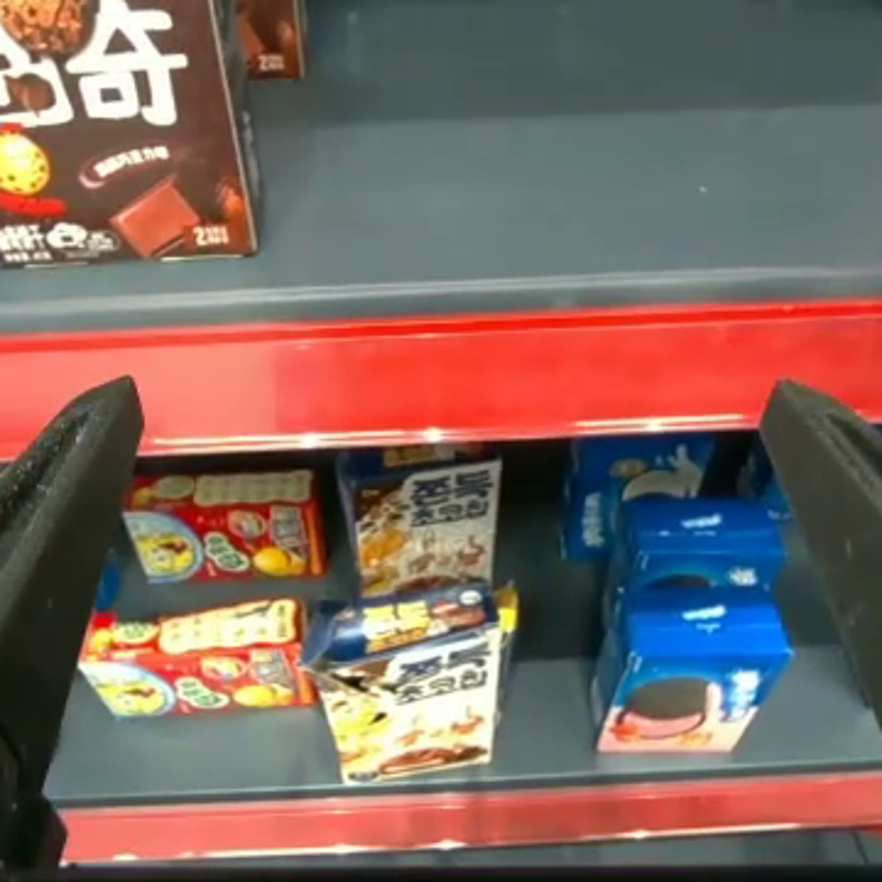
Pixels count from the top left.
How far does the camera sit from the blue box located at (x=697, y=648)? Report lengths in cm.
Around 46.0 cm.

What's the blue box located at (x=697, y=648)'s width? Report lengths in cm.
The blue box located at (x=697, y=648): about 10.8 cm.

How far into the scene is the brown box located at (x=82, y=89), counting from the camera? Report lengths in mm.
Depth: 219 mm.

